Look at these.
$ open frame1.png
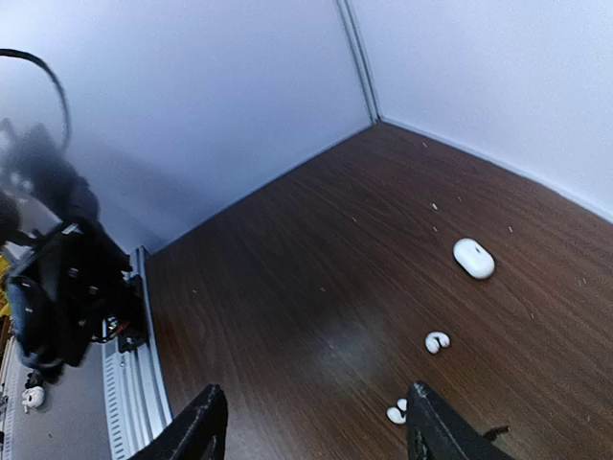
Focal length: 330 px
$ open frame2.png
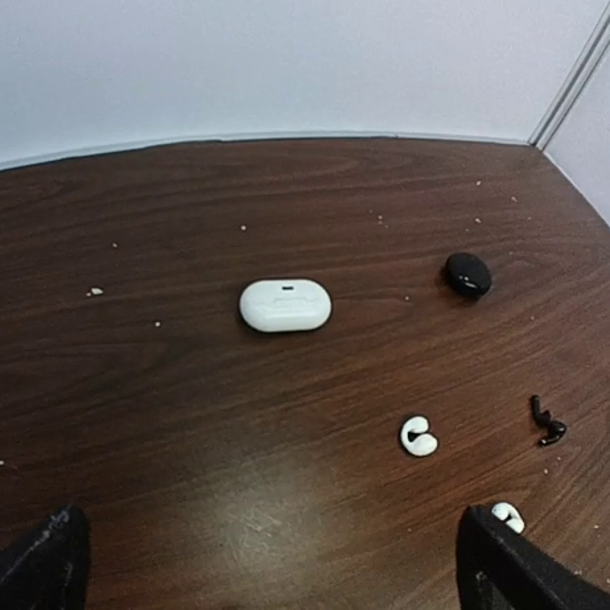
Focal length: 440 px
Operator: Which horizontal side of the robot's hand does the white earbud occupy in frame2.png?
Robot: right
